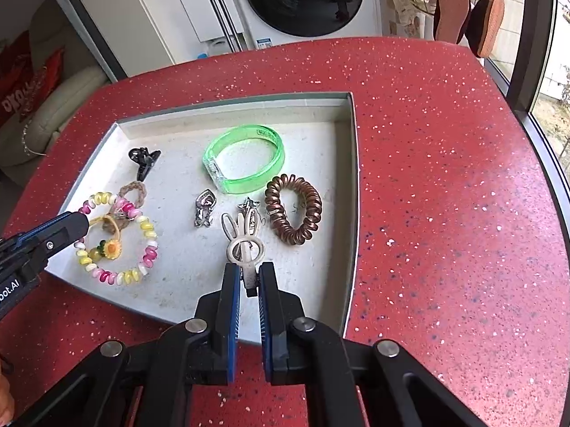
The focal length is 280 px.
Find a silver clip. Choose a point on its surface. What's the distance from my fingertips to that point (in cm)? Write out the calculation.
Where the fingertips would meet: pixel (249, 278), depth ≈ 12.9 cm
Silver clip: pixel (205, 201), depth ≈ 23.2 cm
Ahead = object depth - fingertip depth = 23.2 - 12.9 = 10.3 cm
Right of the fingertips ≈ -3.6 cm
Down from the fingertips ≈ -3.8 cm
Straight-line distance = √(ahead² + right² + down²) = √(10.3² + (-3.6)² + (-3.8)²) = 11.6 cm
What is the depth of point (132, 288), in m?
0.212
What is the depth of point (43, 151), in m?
0.949
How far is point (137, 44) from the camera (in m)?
0.943
